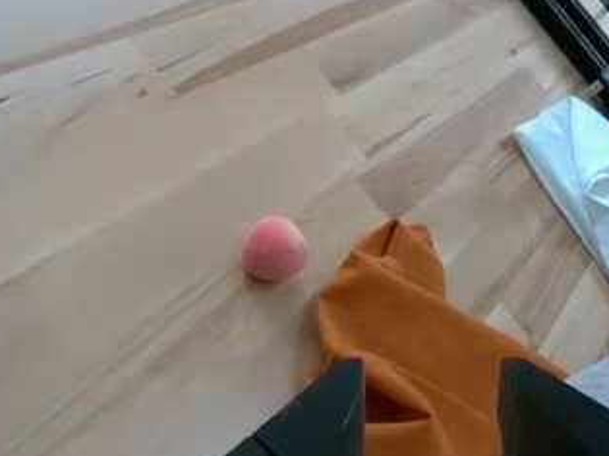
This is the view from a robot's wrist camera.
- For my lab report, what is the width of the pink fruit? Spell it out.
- Three centimetres.
